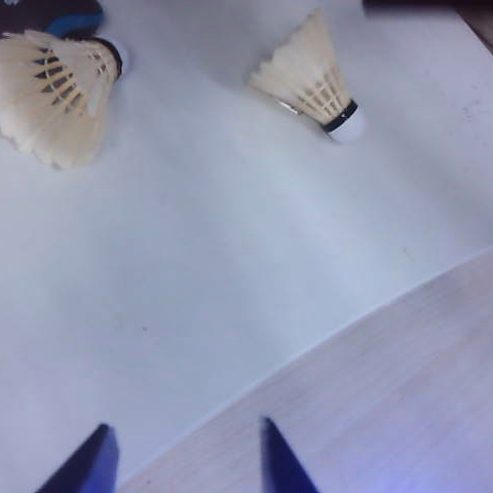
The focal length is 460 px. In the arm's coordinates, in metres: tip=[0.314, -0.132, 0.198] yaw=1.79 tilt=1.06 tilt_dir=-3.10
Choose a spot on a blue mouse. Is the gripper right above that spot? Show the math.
Blue mouse: at (9, 15)
Where the gripper would land: (114, 478)
Offset right in the picture ≈ -0.089 m
Offset up in the picture ≈ 0.205 m
Picture right, in the arm's axes = (cos(yaw), sin(yaw)) = (cos(1.79), sin(1.79)) = (-0.217, 0.976)
Picture up, in the arm's axes = (-sin(yaw), cos(yaw)) = (-0.976, -0.217)
Move = offset right · picture right + offset up · picture up = -0.089 · (-0.217, 0.976) + 0.205 · (-0.976, -0.217) = (-0.181, -0.131) m
New position = tip + move = (0.314, -0.132) + (-0.181, -0.131) = (0.133, -0.263) m
Length of the move = √((-0.181)² + (-0.131)²) = 0.223 m
Lined up (within 0.02 m)? 0.223 ≥ 0.02, so no
